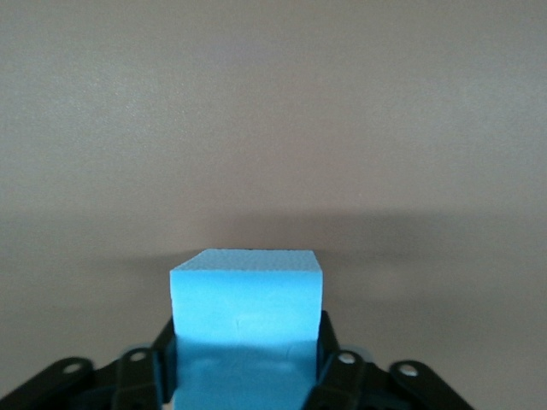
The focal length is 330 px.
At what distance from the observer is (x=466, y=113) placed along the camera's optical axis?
0.602 feet

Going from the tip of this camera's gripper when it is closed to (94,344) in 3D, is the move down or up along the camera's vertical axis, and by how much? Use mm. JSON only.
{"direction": "down", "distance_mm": 19}

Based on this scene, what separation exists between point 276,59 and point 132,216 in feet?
0.38

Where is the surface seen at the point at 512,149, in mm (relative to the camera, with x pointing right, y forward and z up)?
(135, 187, 33)

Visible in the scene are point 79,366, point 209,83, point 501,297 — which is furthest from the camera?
point 501,297

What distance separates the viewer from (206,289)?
0.409ft

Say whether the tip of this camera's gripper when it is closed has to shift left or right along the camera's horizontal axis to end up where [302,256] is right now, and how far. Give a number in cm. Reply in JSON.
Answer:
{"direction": "right", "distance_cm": 2.4}

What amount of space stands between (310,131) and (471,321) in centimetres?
14.9

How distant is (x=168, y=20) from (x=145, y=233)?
0.11m

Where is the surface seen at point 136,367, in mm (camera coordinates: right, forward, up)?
(-46, 108, -53)

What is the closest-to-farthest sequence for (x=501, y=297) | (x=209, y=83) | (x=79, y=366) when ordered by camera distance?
1. (x=79, y=366)
2. (x=209, y=83)
3. (x=501, y=297)

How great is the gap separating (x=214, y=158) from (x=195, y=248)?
5.1 cm

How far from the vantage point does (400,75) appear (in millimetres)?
180

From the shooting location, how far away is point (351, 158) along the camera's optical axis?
0.601 ft

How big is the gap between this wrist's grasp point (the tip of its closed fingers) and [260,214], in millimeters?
59

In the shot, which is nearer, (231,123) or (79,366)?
(79,366)

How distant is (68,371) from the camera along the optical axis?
10.4cm

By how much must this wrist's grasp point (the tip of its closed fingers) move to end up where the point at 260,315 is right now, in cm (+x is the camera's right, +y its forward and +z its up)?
(0.5, -3.8, 1.8)

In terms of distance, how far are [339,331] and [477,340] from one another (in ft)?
0.28

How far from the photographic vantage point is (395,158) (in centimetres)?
18.4

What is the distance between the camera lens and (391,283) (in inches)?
7.55

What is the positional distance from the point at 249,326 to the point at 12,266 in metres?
0.14

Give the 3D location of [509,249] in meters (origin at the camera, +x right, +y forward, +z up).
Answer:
(0.138, 0.193, -0.026)

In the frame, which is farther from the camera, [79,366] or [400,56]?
[400,56]

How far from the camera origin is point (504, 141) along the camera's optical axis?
0.611 feet

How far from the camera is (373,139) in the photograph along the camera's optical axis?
18.3 cm
